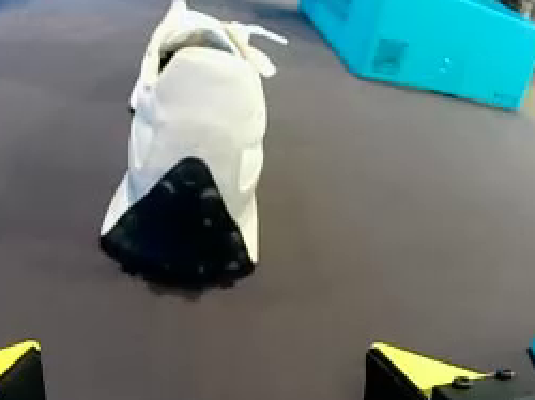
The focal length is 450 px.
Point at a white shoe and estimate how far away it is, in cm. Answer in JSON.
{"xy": [180, 223], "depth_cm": 21.9}
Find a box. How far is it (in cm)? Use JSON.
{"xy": [399, 24], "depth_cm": 50.5}
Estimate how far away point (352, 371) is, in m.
0.21
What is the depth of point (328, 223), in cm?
30.7
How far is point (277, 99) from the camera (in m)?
0.46
